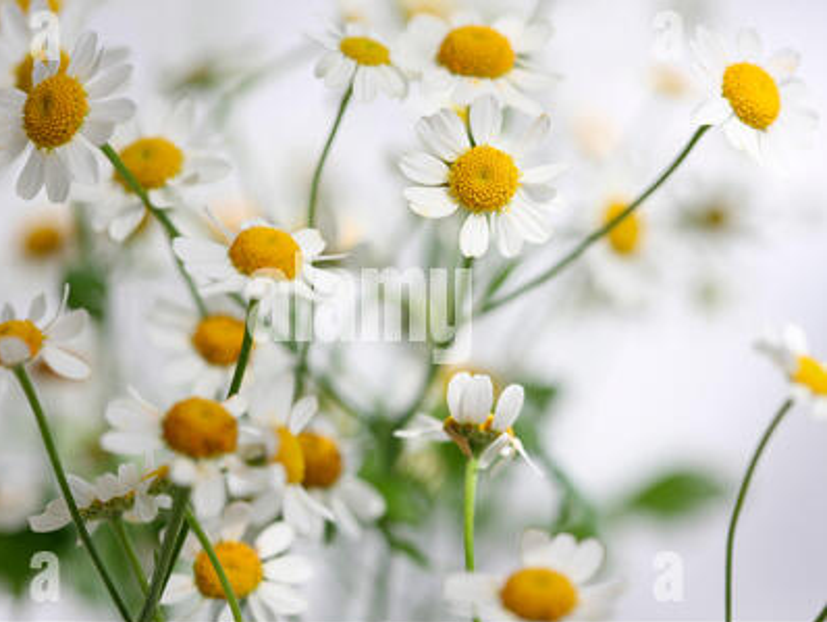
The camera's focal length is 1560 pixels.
Operator: From the camera's point of view, is the green stem near column 67, row 489 or the yellow pollen disc near column 476, row 53 farther away?
Robot: The farther one is the yellow pollen disc.
Operator: Judging from the image, how far is the spot at column 622, row 250 from the daisy with missing petal near column 537, row 585 (centimetres)?
Robot: ~10.7 centimetres
Operator: Could you estimate how far the daisy with missing petal near column 537, row 585 is from the camera (centimetres)?
Robot: 17.3 centimetres from the camera.
Operator: ok so the spot at column 628, row 236 and the spot at column 744, row 90, which one is further away from the camera in this shot
Robot: The spot at column 628, row 236 is the farther one.
Operator: What depth does the camera see the spot at column 622, row 250 at (centimetres)?
Robot: The spot at column 622, row 250 sits about 26.8 centimetres away.
Operator: Compute the depth of the spot at column 543, row 182 in camera coordinates. Give it in centimetres.
Robot: Approximately 18.6 centimetres.
